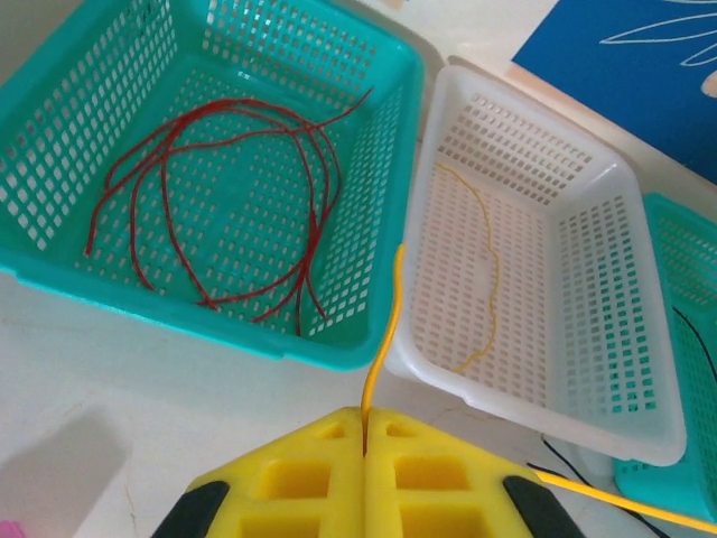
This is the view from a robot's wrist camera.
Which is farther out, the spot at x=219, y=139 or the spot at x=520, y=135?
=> the spot at x=520, y=135
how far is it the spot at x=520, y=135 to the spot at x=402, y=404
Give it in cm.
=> 32.8 centimeters
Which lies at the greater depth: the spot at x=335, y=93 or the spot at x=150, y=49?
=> the spot at x=335, y=93
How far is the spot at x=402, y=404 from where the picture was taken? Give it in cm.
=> 37.9 centimeters
